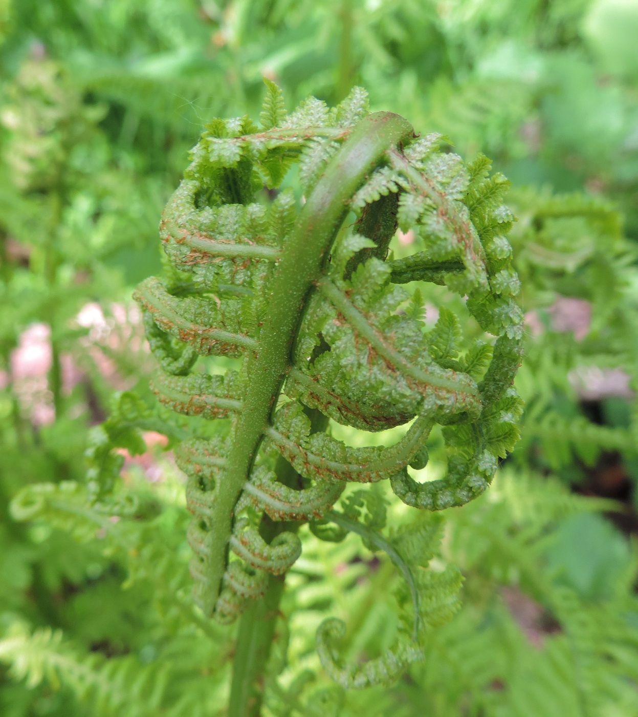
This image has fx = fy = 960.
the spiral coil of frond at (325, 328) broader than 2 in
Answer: yes
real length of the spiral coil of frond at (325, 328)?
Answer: approximately 4 in
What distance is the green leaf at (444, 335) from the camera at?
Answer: approximately 6 in
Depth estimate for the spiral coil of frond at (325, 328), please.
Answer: approximately 6 in
